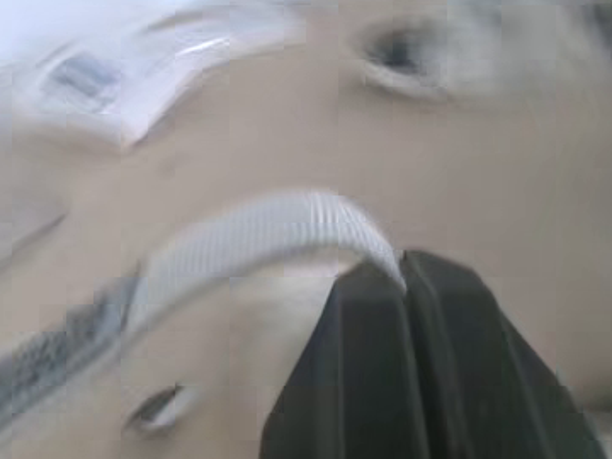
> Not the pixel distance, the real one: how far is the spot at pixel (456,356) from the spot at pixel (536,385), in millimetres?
Looks like 8 millimetres.
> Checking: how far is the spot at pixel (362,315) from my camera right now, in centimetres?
7.4 centimetres from the camera.
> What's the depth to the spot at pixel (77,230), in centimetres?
Somewhere near 41.6 centimetres.
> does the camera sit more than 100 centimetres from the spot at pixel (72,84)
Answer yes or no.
no
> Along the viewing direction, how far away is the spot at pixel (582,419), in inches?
It's roughly 2.5 inches from the lens.
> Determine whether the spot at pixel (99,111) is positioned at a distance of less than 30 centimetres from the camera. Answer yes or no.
no
